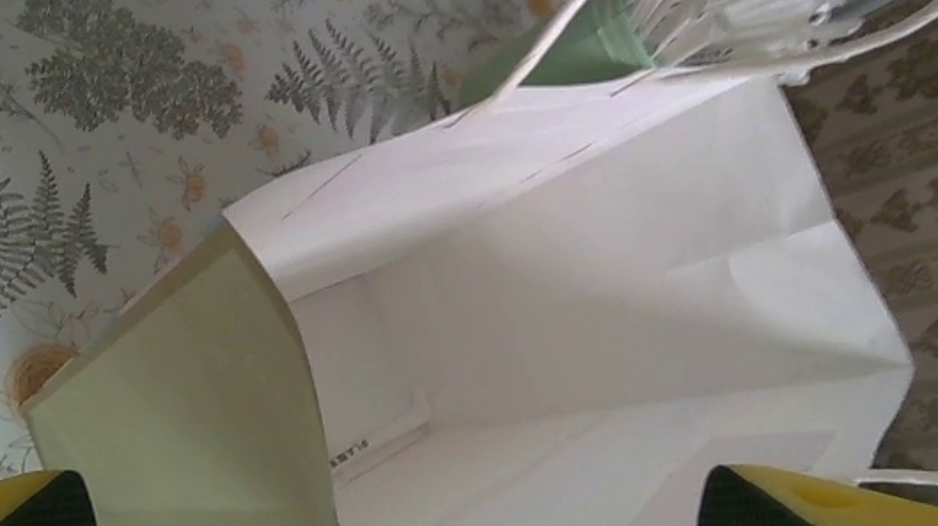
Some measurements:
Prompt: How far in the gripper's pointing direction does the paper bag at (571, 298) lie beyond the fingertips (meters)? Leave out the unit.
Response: 0.215

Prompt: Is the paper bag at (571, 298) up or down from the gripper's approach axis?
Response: down

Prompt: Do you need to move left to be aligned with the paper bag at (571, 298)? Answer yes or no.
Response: No.

